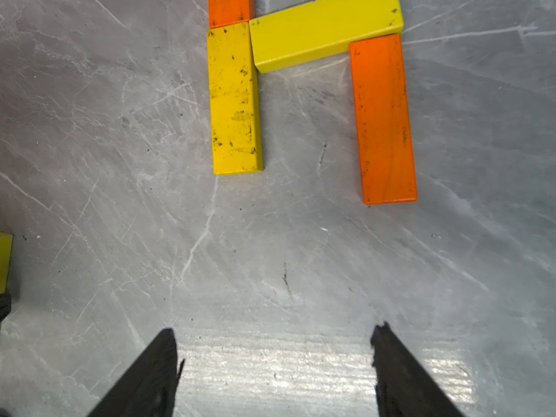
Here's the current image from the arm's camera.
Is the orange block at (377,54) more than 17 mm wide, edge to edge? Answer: yes
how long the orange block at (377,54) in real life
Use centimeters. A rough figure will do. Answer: about 9 cm
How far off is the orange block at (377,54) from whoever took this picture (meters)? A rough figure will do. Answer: about 0.18 m
